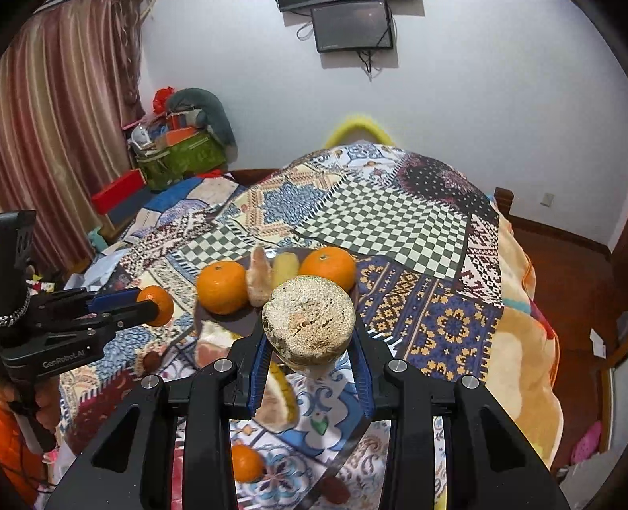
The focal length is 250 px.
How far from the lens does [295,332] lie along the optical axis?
9.4cm

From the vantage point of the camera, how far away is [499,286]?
0.871 feet

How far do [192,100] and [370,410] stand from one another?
5.853 ft

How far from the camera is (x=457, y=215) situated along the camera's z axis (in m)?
0.40

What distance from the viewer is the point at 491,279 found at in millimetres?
277

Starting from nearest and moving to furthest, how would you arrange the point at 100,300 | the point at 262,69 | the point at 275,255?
the point at 100,300 < the point at 275,255 < the point at 262,69

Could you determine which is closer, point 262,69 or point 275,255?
point 275,255

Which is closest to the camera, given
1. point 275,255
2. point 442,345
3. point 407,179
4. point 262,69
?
point 442,345

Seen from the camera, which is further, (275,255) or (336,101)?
(336,101)

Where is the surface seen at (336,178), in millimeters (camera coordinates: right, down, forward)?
(47, -158, 489)

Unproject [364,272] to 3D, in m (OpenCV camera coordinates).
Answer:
(0.065, 0.022, 0.310)

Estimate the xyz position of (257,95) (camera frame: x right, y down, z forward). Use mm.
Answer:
(-345, -998, 1271)

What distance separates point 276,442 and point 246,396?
0.14m

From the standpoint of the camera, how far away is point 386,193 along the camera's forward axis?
0.45 m

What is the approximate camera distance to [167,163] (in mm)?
1297

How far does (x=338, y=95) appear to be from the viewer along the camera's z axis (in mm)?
1145

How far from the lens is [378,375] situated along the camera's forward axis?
0.243 ft

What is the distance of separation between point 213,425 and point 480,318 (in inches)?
10.85

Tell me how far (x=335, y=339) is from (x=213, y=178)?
1.09 meters

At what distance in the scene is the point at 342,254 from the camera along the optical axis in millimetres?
268

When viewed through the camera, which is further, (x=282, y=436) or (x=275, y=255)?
(x=275, y=255)

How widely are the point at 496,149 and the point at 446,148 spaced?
0.997 feet

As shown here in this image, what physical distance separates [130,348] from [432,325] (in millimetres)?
362
